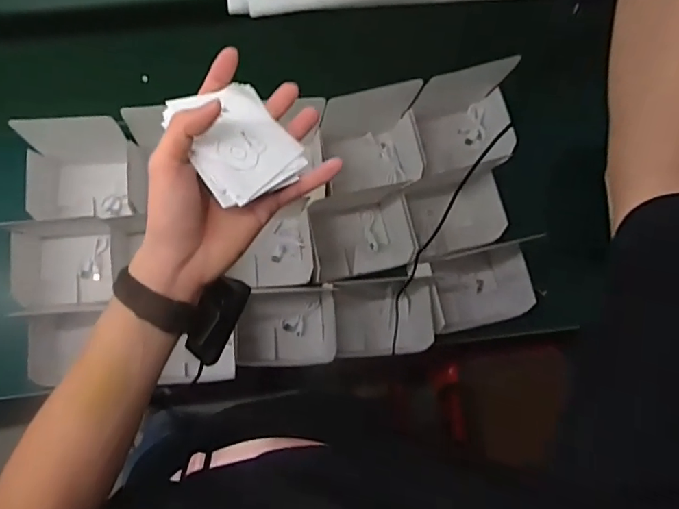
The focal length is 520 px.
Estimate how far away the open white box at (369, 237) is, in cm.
84.5
